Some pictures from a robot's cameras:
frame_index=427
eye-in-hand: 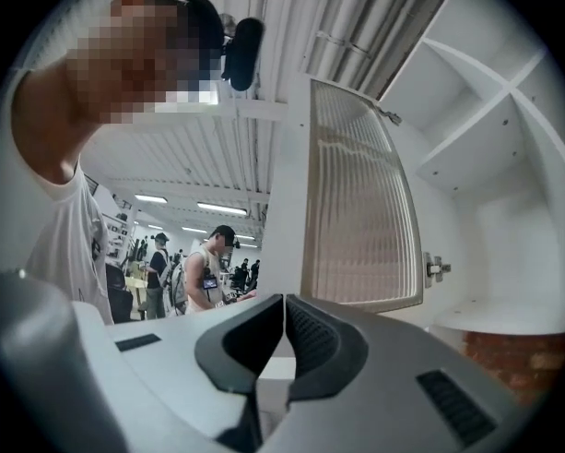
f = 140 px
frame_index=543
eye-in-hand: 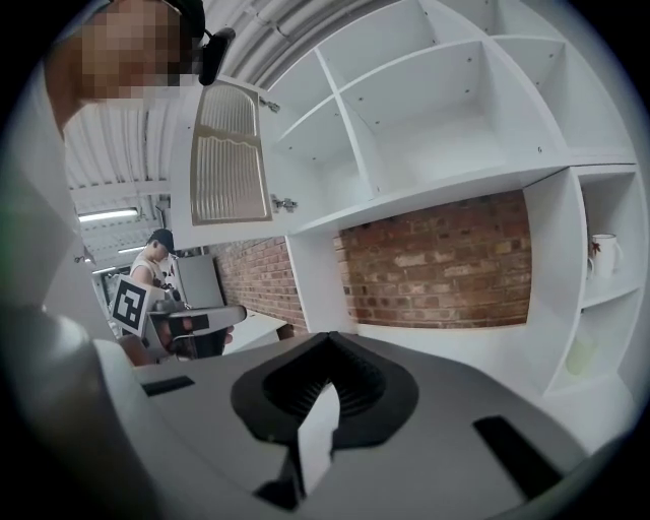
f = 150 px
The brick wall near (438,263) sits 0.491 meters from the camera.
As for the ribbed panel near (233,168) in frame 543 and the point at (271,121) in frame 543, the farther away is the point at (271,121) in frame 543.
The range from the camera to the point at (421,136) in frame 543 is 0.372 meters.
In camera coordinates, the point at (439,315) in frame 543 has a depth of 0.511 meters.
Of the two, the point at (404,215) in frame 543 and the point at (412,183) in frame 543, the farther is the point at (404,215) in frame 543.
